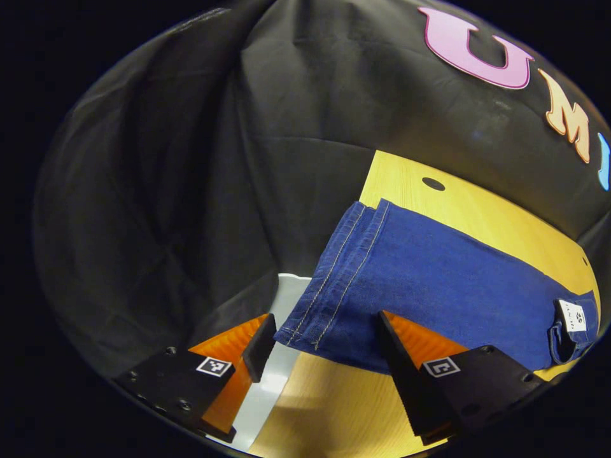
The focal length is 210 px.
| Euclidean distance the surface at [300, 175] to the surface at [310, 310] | 49.9 centimeters |
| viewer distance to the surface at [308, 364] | 10.6 centimeters |
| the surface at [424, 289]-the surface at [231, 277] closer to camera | the surface at [424, 289] |
